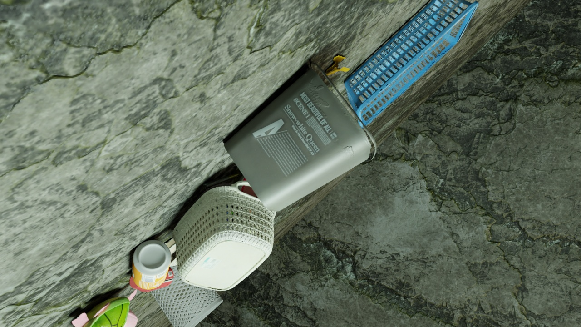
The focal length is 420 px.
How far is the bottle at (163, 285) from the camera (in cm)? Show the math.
Endpoints: (130, 286), (174, 275)
True span ≈ 11.7 cm
Apparent span = √((174 - 130)² + (286 - 275)²) = 45 px
Depth = focal length · true span / apparent span = 420 · 11.7 / 45 = 109.2 cm
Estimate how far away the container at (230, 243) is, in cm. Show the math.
Endpoints: (223, 186), (223, 291)
True span ≈ 22.9 cm
Apparent span = 291 - 186 = 105 px
Depth = focal length · true span / apparent span = 420 · 22.9 / 105 = 91.6 cm
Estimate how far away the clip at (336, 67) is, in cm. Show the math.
Endpoints: (325, 73), (350, 68)
True span ≈ 5.1 cm
Apparent span = √((350 - 325)² + (73 - 68)²) = 25 px
Depth = focal length · true span / apparent span = 420 · 5.1 / 25 = 85.7 cm
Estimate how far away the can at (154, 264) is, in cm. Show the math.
Endpoints: (150, 240), (150, 289)
True span ≈ 11.2 cm
Apparent span = 289 - 240 = 49 px
Depth = focal length · true span / apparent span = 420 · 11.2 / 49 = 96.0 cm
